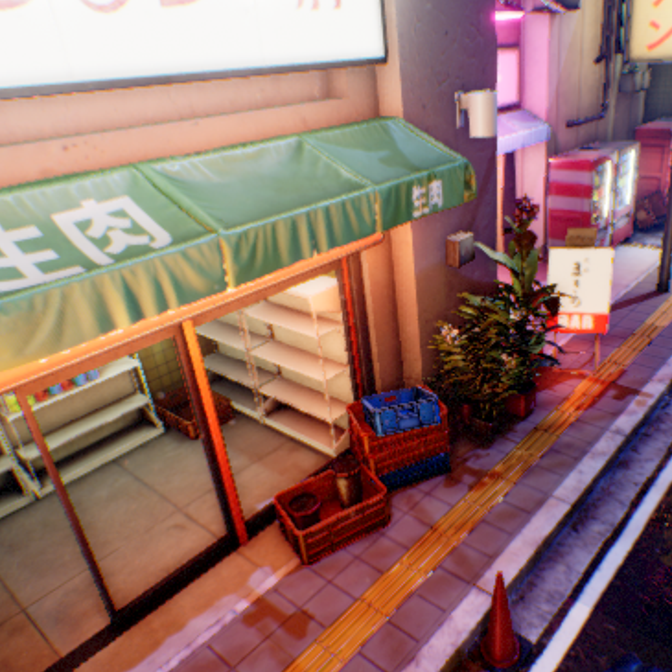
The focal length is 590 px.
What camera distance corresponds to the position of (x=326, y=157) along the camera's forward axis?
15.1ft

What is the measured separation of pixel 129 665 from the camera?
4.77 metres

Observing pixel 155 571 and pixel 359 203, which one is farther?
pixel 155 571

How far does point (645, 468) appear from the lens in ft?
19.9

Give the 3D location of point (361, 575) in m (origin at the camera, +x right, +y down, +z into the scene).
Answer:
(0.25, 2.11, 5.17)

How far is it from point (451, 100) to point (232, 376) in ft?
14.2

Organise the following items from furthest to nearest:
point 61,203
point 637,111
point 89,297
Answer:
point 637,111
point 61,203
point 89,297

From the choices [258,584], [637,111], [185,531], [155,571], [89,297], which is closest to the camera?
[89,297]

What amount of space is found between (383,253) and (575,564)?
11.6 feet

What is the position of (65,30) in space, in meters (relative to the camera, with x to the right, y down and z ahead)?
(-1.48, -1.71, 3.58)

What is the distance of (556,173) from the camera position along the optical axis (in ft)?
35.9

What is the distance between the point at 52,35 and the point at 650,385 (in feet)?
23.2

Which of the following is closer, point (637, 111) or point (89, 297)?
point (89, 297)

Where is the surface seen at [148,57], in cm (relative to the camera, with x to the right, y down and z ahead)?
(-114, -174, 392)

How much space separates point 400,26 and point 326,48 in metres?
0.81

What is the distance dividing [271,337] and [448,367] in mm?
2369

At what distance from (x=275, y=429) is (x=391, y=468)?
6.58 feet

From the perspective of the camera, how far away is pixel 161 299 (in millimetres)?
3393

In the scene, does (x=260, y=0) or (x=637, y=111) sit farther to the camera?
(x=637, y=111)

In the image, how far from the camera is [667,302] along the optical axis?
9.32 metres

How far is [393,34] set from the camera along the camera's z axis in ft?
17.0

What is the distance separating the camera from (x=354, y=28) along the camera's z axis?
4.96 m

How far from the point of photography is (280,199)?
422 centimetres
